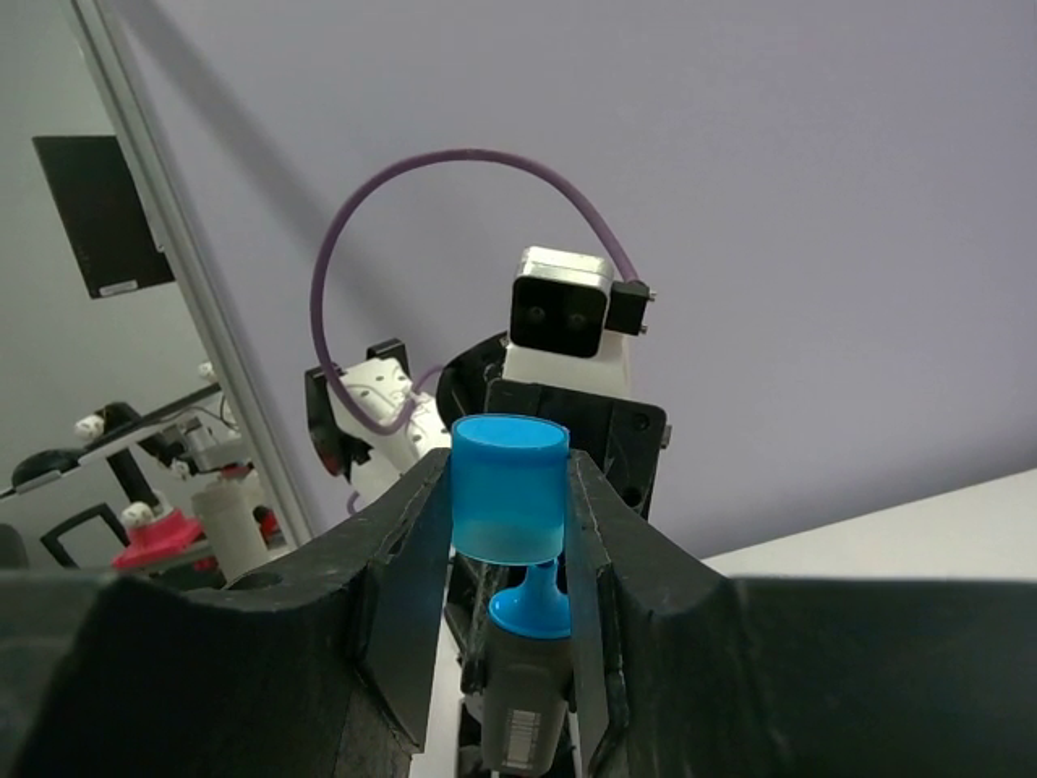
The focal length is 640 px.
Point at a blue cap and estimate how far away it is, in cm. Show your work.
Pixel: (509, 461)
Endpoints: (509, 417), (509, 564)
Apparent size = 564 − 417 = 147 px
Actual size ≈ 3.2 cm
Depth = focal length × actual size ÷ apparent size = 640 × 3.2 ÷ 147 = 13.9 cm
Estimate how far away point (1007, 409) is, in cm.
83.0
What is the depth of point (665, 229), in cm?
75.6
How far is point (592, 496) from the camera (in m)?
0.11
